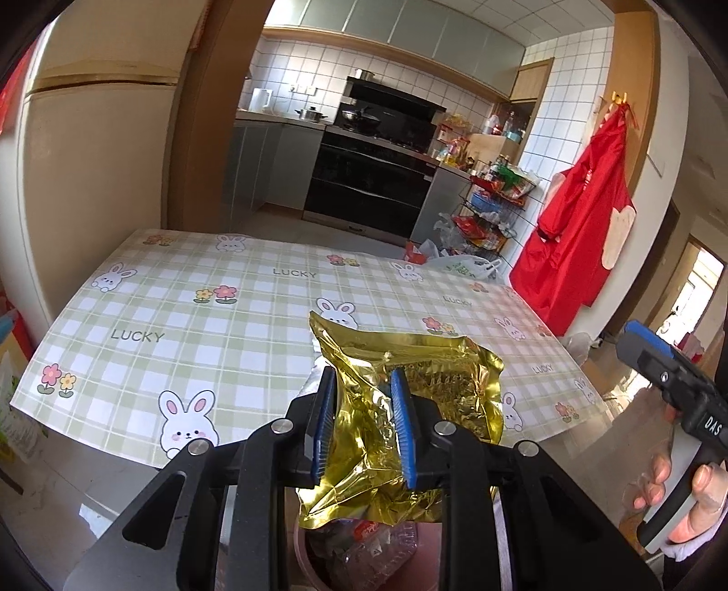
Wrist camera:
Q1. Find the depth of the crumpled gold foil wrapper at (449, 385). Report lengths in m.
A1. 0.15

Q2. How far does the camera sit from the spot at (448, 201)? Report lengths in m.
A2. 2.05

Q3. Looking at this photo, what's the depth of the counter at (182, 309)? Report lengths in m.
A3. 0.39

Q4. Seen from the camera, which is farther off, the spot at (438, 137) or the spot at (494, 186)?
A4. spot at (438, 137)

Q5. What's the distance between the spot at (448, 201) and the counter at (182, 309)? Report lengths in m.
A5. 2.09

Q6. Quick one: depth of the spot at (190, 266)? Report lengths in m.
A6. 0.48

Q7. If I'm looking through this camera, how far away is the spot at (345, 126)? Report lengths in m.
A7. 1.96

